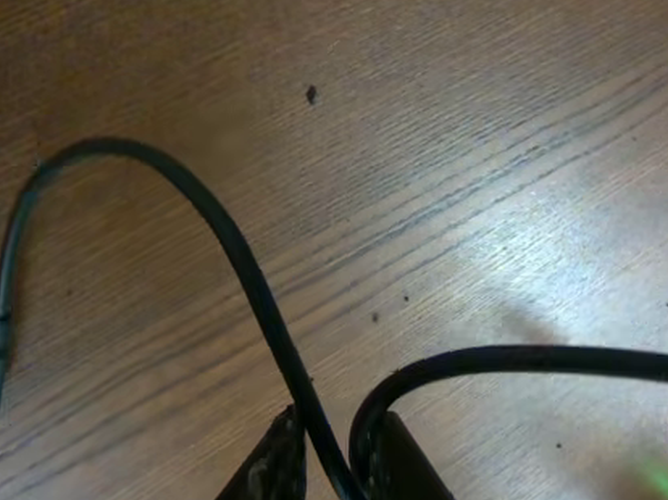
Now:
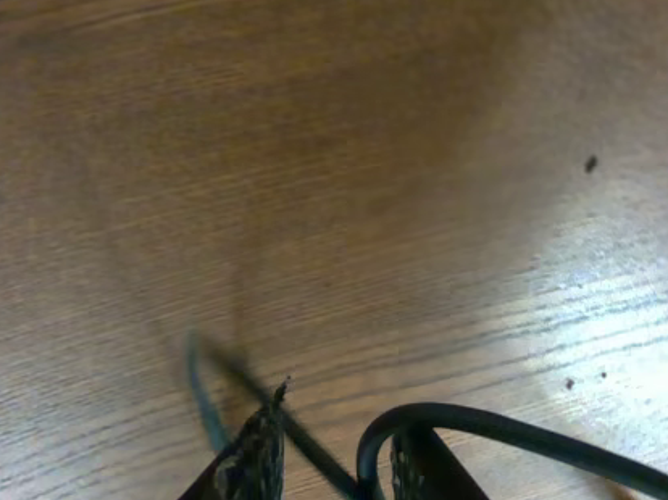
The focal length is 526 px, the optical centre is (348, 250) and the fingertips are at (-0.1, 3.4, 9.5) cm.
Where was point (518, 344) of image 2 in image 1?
[307, 294]
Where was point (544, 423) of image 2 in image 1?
[365, 362]
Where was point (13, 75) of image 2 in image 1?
out of view
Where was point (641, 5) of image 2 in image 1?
out of view
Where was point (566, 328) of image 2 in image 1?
[351, 264]
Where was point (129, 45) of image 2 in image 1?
out of view
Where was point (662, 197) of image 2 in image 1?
[399, 109]
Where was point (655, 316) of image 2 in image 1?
[438, 228]
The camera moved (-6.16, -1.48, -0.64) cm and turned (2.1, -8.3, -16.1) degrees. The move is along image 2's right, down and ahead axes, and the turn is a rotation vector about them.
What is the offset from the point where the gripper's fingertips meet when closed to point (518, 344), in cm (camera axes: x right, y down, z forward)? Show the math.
In image 1: (307, 294)
Lens distortion: small
Corrected for the turn = (307, 294) rotated by (-2.1, 8.3, 16.1) degrees = (369, 311)
Disparity in x = 369 - 518 = -149 px
Pixels from centre = 369 - 348 = 21 px
Depth = (focal length * move right - pixels from centre * move ahead) / disparity = (526 * (-6.16) - 21 * (-0.64)) / (-149) = (-3240.16 - (-13.44)) / (-149) = -3226.72 / (-149) = 21.7 cm
Right of the camera = (x - centre x) * depth / focal length = (518 - 348) * 21.7 / 526 = 7.0 cm
Down from the camera = (y - centre y) * depth / focal length = (344 - 250) * 21.7 / 526 = 3.9 cm
Offset = (right, down, depth) - fingertips = (7.0, 3.9, 21.7) - (-0.1, 3.4, 9.5) = (7.1, 0.5, 12.2) cm
Between the fingers? no
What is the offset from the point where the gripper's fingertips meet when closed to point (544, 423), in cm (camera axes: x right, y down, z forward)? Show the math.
In image 1: (365, 362)
Lens distortion: small
Corrected for the turn = (365, 362) rotated by (-2.1, 8.3, 16.1) degrees = (406, 395)
Disparity in x = 406 - 544 = -138 px
Pixels from centre = 406 - 348 = 58 px
Depth = (focal length * move right - pixels from centre * move ahead) / disparity = (526 * (-6.16) - 58 * (-0.64)) / (-138) = (-3240.16 - (-37.12)) / (-138) = -3203.04 / (-138) = 23.2 cm
Right of the camera = (x - centre x) * depth / focal length = (544 - 348) * 23.2 / 526 = 8.6 cm
Down from the camera = (y - centre y) * depth / focal length = (423 - 250) * 23.2 / 526 = 7.6 cm
Offset = (right, down, depth) - fingertips = (8.6, 7.6, 23.2) - (-0.1, 3.4, 9.5) = (8.7, 4.2, 13.7) cm
Between the fingers? no
